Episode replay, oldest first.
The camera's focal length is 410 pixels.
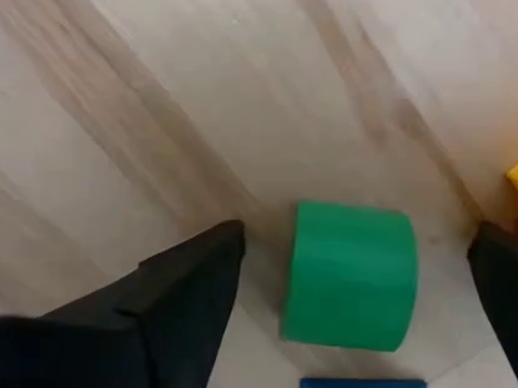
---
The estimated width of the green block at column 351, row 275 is three centimetres.
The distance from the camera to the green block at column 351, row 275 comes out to nine centimetres.
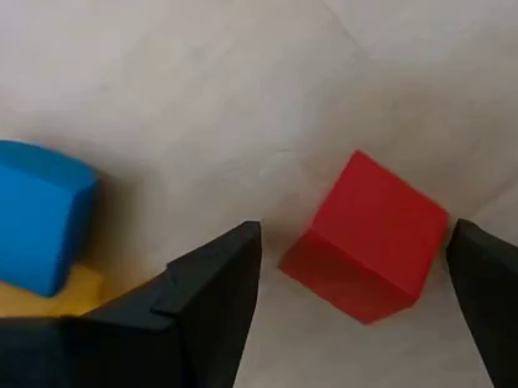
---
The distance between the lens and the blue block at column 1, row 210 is ten centimetres.
